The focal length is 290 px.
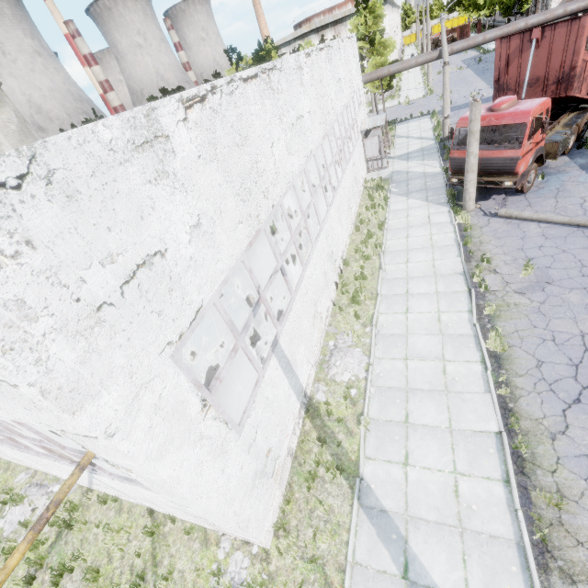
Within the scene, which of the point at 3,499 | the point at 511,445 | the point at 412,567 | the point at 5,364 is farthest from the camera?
the point at 3,499

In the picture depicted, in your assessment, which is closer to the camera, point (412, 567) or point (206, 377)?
point (412, 567)

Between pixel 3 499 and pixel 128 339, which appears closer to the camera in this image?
pixel 128 339

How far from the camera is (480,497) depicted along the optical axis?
237 inches

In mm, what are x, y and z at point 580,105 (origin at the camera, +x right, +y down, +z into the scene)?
(15484, -10215, 15906)

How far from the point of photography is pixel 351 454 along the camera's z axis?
7398mm

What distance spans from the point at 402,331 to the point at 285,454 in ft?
17.5

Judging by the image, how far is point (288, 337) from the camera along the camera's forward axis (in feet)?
26.0

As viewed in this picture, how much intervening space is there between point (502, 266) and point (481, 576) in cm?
899

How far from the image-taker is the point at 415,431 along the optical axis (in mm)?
7344

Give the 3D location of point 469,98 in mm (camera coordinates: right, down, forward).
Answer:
(16827, -18770, 28266)

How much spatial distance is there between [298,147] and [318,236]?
3.02 m

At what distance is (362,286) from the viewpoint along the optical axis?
39.3ft

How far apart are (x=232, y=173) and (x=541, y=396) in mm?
8767

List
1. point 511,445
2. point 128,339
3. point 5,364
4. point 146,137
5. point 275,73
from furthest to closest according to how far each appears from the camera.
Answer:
point 275,73 → point 511,445 → point 146,137 → point 128,339 → point 5,364

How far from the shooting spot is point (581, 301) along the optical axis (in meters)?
8.62

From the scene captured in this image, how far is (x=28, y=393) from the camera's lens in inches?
112

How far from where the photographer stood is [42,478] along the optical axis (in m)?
9.77

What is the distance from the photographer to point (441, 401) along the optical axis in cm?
771

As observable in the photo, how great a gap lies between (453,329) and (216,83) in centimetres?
904

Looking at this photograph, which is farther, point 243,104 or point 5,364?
point 243,104

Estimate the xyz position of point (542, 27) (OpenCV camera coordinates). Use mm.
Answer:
(9906, -10638, 11719)

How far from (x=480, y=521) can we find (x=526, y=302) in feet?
21.3
